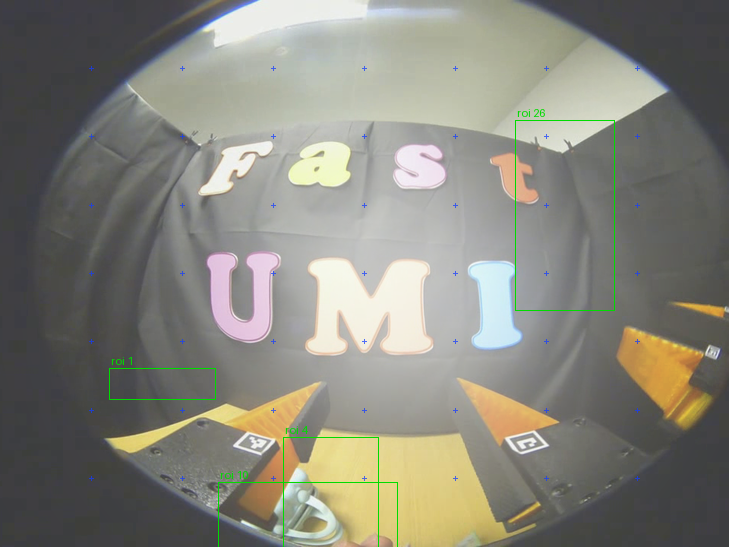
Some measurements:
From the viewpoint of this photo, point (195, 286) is 27 inches away.
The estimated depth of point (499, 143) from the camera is 29 inches.
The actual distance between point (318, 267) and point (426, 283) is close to 12 inches.
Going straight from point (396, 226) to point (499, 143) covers 25 inches.
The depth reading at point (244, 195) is 29 inches.
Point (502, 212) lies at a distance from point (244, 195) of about 34 inches.
